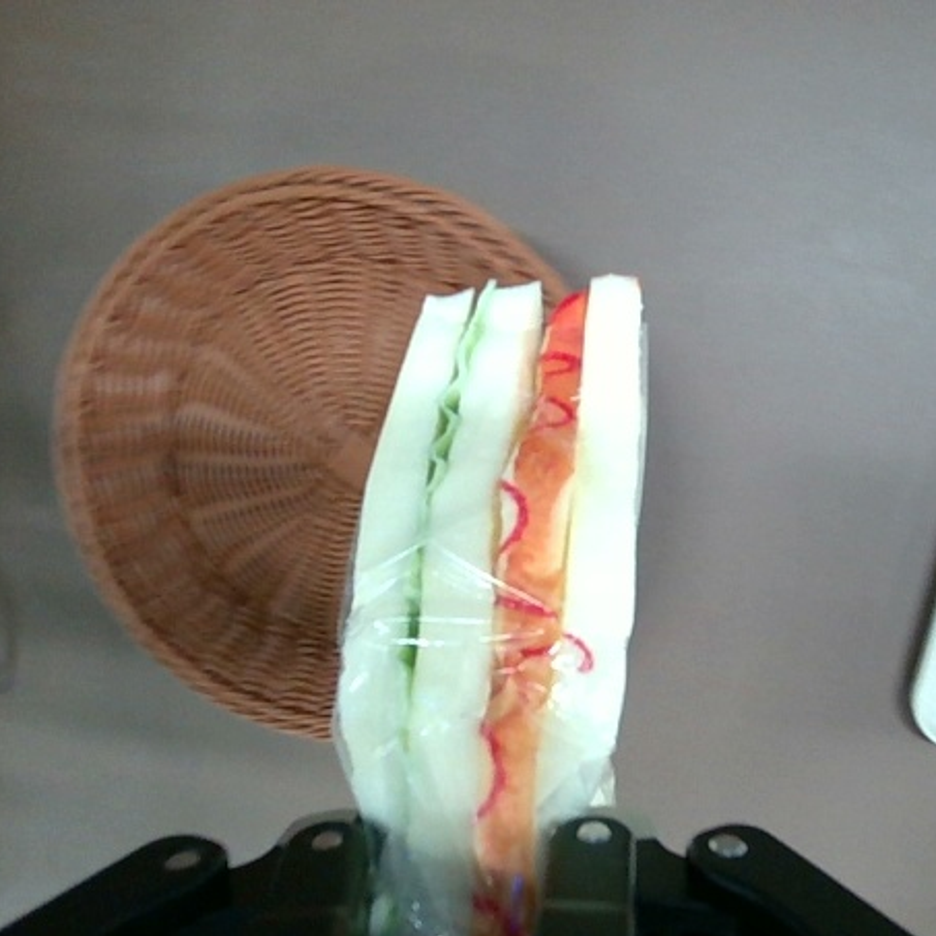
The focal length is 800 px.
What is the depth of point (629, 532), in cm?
14.1
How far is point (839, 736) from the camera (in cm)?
48.3
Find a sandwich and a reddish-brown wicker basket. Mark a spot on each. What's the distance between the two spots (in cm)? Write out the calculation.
Sandwich: at (501, 598), depth ≈ 13.2 cm
Reddish-brown wicker basket: at (207, 476), depth ≈ 44.6 cm
Difference in the image plane ≈ 19.8 cm
Depth difference = 44.6 − 13.2 = 31.4 cm
Total distance = √(difference in the image plane² + depth difference²) = √(19.8² + 31.4²) = 37.1 cm
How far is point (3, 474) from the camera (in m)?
0.47
